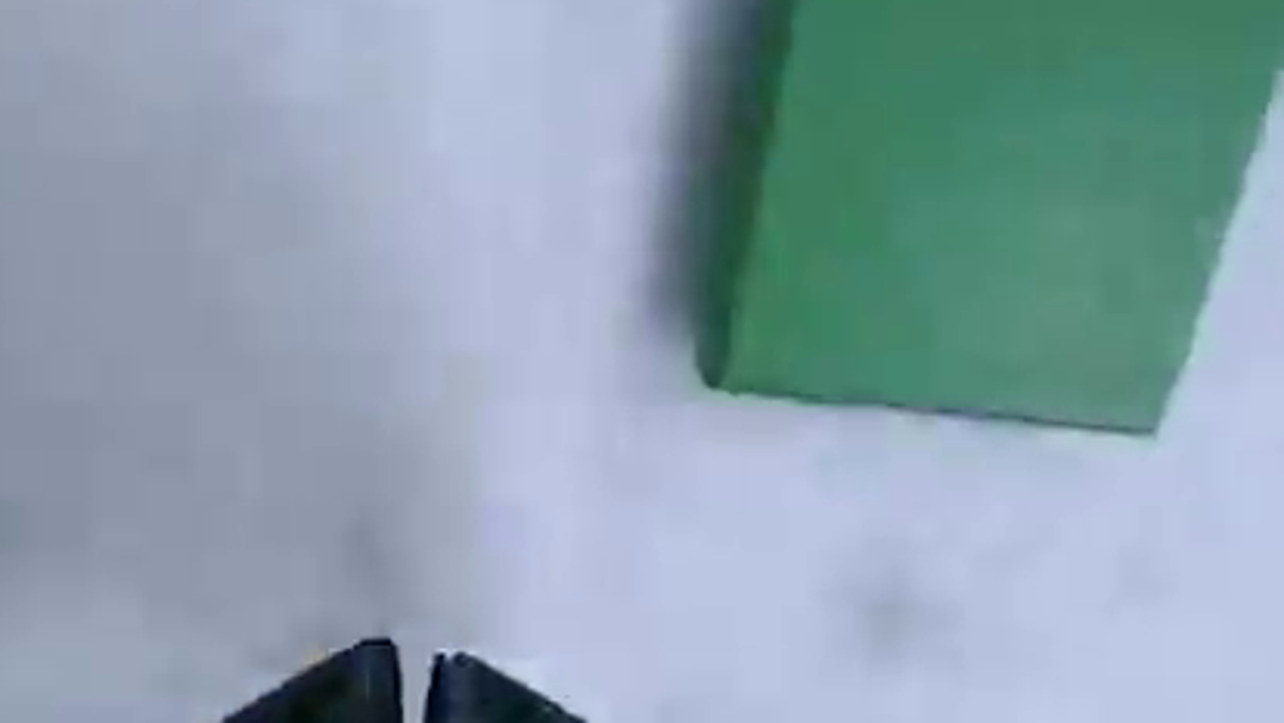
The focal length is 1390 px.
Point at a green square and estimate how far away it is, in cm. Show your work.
Location: (1000, 156)
Edge pixels: (697, 134), (1243, 188)
Apparent size = √((1243 - 697)² + (188 - 134)²) = 549 px
True size ≈ 3.9 cm
Depth = focal length × true size / apparent size = 1390 × 3.9 / 549 = 9.9 cm
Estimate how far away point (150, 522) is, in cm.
12.2
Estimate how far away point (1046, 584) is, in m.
0.124
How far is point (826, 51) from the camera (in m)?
0.096
